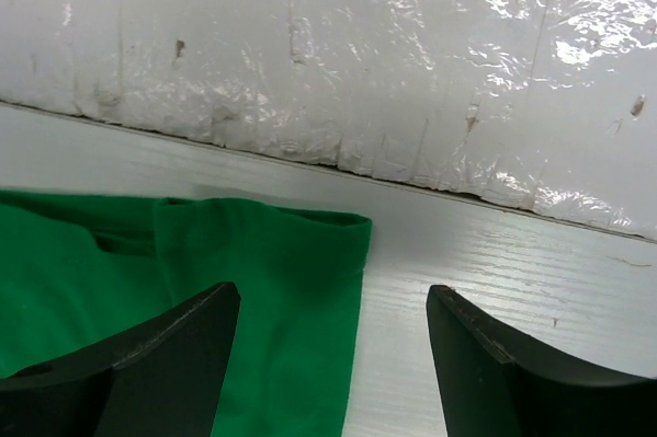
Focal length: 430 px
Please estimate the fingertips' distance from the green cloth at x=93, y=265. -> 10.4cm.
